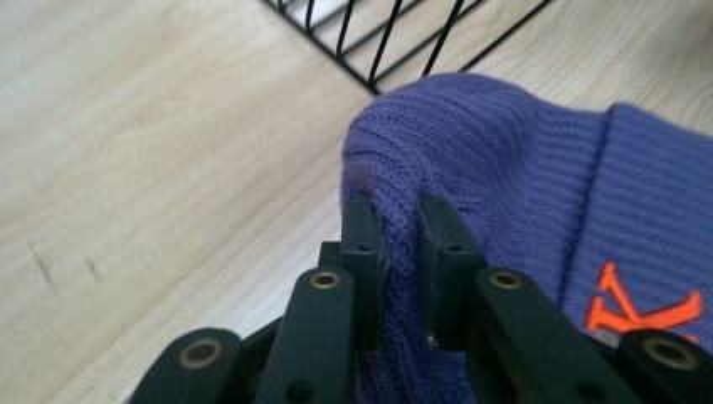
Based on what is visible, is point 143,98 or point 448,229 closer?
point 448,229

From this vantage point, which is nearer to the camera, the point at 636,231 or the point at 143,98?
the point at 636,231

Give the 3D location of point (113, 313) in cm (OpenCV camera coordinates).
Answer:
(-12.5, 5.7, 18.6)

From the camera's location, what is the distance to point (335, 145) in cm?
21.6

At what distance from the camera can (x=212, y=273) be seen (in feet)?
0.63

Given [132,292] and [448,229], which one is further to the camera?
[132,292]

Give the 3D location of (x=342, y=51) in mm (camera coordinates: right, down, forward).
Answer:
(-10, -100, 242)

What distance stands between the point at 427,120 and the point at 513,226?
0.244 feet

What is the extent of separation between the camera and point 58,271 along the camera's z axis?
195 mm

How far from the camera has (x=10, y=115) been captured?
236mm

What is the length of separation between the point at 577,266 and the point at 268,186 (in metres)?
0.16

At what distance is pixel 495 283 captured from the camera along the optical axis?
0.07 meters

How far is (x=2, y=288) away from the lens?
0.635 feet

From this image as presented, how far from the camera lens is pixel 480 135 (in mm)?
133

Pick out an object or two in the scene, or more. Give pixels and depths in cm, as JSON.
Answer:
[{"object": "beanie", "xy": [471, 159], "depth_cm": 13.3}]

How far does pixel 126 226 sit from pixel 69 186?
0.05 m

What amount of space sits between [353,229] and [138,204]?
0.571 feet

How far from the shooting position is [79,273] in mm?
194
